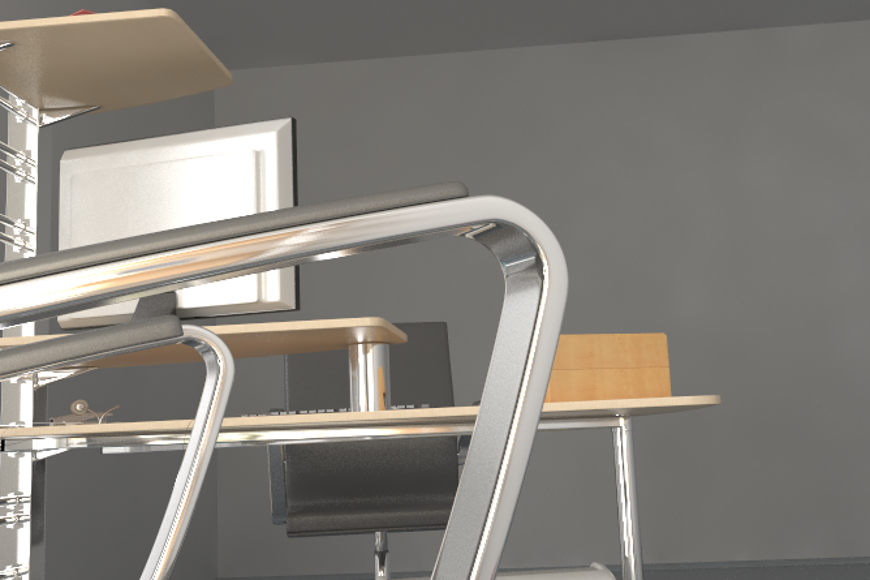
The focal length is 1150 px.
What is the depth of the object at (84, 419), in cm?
246.6
